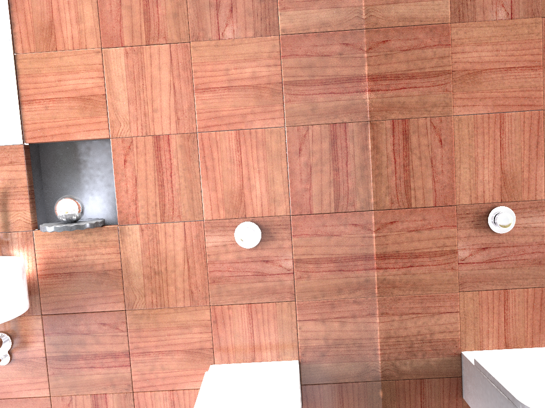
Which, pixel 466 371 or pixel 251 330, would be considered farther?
pixel 251 330

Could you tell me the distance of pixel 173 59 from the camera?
5.48 ft

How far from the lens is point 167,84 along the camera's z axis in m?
1.68

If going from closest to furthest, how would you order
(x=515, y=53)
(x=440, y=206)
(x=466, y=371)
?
1. (x=515, y=53)
2. (x=466, y=371)
3. (x=440, y=206)

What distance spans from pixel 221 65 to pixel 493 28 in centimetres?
113

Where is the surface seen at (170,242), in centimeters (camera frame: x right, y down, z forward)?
(-37, 14, 173)

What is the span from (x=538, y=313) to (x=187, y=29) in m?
1.45

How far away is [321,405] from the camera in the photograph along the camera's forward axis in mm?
1755

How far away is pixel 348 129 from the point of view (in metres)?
1.67

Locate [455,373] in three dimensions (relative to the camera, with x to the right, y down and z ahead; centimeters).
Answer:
(36, 33, 93)

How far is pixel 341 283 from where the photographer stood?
1.72 m

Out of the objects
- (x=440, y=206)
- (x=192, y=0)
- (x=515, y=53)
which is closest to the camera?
(x=515, y=53)

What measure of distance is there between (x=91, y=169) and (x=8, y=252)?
43 cm

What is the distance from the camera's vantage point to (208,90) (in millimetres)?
1673

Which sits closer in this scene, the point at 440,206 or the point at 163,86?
the point at 440,206

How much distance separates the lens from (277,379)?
1551 mm

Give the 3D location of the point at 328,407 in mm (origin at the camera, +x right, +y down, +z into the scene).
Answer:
(209, 757, 1755)

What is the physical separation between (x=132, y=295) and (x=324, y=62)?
1.09 m

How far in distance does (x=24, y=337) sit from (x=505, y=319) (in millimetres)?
1699

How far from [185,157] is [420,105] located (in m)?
0.91

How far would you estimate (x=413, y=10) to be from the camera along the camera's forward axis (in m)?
1.06

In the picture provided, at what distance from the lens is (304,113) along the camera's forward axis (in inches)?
65.6
